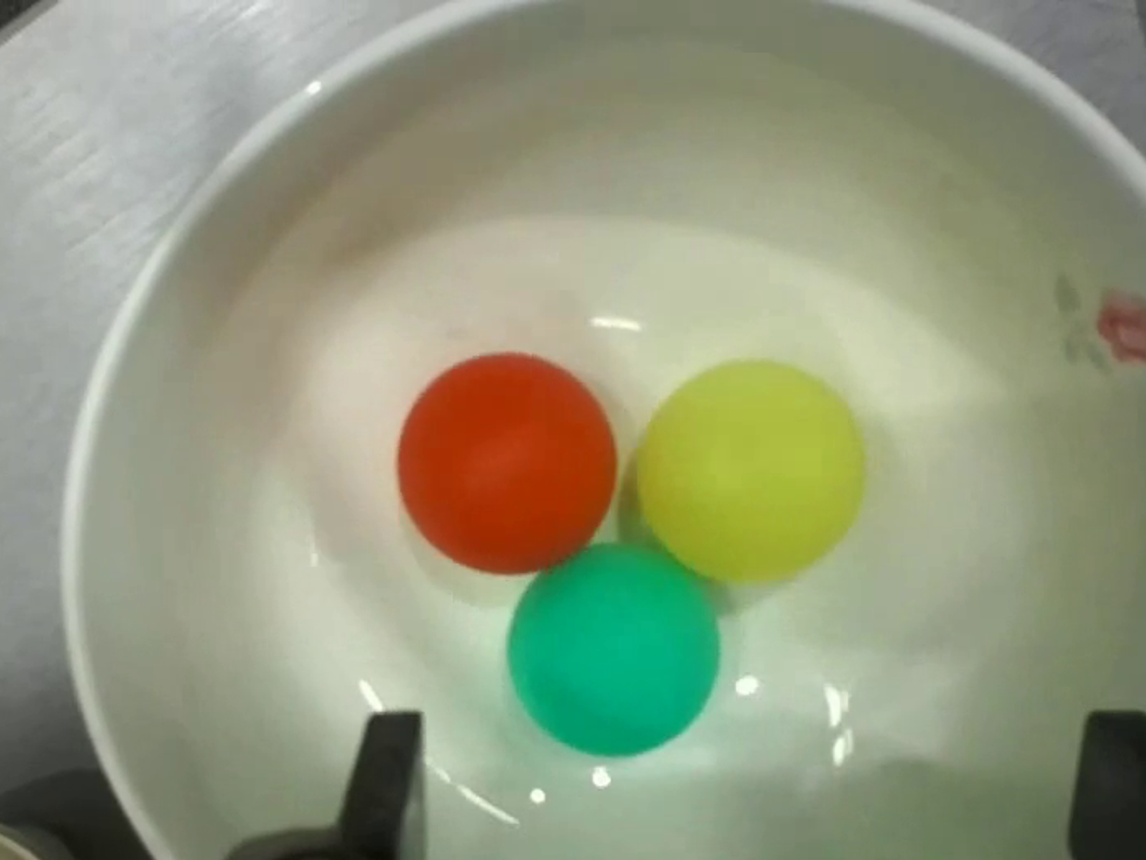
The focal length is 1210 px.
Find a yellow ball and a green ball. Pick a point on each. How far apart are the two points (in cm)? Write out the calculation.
Yellow ball: pixel (751, 472), depth ≈ 20.9 cm
Green ball: pixel (613, 649), depth ≈ 21.6 cm
Gap in the image plane ≈ 3.9 cm
Depth gap = 21.6 - 20.9 = 0.7 cm
Total distance = sqrt(gap in the image plane^2 + depth gap^2) = sqrt(3.9^2 + 0.7^2) = 4.0 cm
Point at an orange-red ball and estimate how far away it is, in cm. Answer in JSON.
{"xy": [507, 462], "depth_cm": 20.9}
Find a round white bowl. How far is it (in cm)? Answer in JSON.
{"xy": [1115, 575], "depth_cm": 19.8}
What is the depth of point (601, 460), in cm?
21.5
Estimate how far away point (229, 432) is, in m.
0.21
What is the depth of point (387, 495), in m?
0.24
